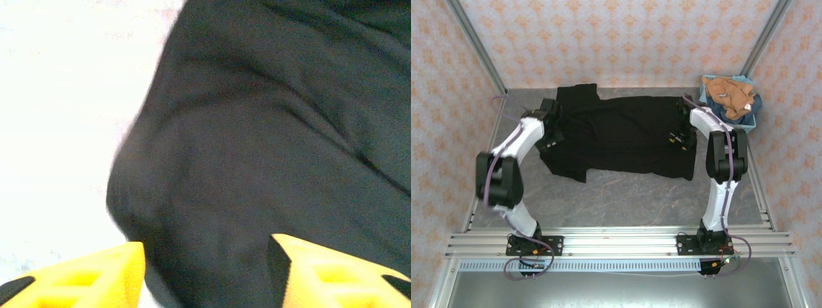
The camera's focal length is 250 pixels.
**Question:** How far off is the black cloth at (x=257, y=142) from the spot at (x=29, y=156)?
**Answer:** about 6.5 inches

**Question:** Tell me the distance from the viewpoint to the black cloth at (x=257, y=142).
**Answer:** about 6.9 inches

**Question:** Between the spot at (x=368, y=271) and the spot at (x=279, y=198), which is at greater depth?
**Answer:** the spot at (x=279, y=198)

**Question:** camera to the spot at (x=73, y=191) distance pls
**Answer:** about 7.2 inches

